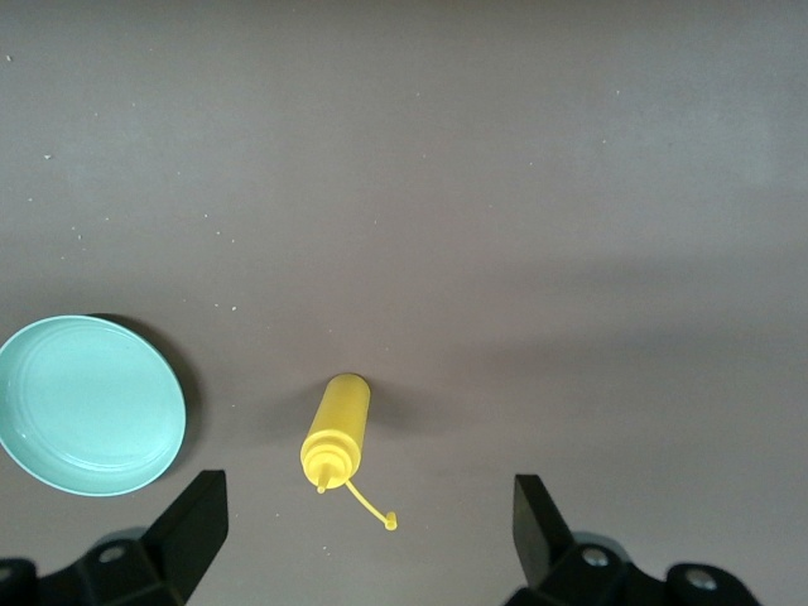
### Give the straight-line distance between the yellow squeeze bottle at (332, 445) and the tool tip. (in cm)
22.2 cm

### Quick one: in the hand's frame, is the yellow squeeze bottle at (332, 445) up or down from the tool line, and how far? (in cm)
down 7.2 cm

